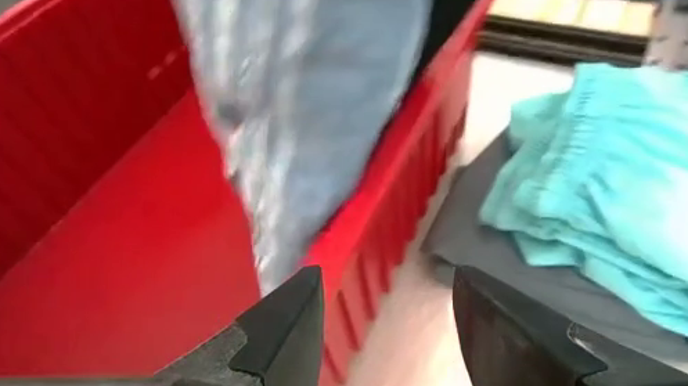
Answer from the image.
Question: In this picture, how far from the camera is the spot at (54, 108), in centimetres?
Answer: 50.5 cm

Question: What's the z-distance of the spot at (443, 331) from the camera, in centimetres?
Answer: 41.5 cm

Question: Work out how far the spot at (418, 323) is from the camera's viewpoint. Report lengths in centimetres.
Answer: 42.3 cm

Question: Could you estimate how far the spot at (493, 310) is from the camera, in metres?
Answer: 0.080 m

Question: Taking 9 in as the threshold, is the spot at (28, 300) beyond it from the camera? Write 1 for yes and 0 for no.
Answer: 1

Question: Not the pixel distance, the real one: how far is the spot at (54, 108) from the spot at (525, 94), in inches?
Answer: 22.8 in

